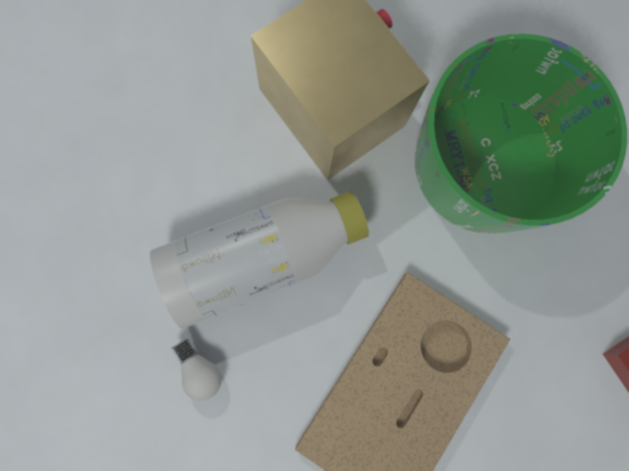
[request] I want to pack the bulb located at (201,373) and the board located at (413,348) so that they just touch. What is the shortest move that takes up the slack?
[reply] 5.7 cm.
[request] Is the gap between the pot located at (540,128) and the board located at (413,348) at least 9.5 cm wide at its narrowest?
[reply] No.
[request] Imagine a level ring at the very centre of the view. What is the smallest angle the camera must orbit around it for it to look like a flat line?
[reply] 81 deg.
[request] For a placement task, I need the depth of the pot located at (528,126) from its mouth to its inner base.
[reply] 6.5 cm.
